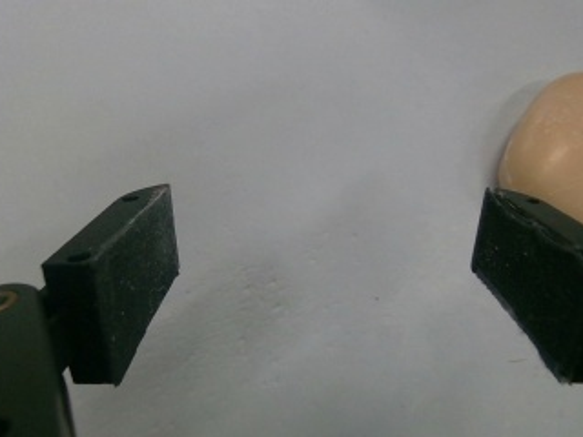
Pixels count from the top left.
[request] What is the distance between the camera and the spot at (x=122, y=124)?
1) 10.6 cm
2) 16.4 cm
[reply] 2
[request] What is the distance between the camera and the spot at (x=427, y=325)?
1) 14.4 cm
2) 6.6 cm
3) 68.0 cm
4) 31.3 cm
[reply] 1
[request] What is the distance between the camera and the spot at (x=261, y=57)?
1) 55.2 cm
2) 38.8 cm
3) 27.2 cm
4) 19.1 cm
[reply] 4
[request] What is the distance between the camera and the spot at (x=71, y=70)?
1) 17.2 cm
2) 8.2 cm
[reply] 1
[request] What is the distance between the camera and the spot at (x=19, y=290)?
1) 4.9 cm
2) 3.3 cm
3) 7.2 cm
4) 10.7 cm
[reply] 3
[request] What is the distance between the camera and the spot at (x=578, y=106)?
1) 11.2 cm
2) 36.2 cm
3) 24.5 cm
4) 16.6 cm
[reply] 4
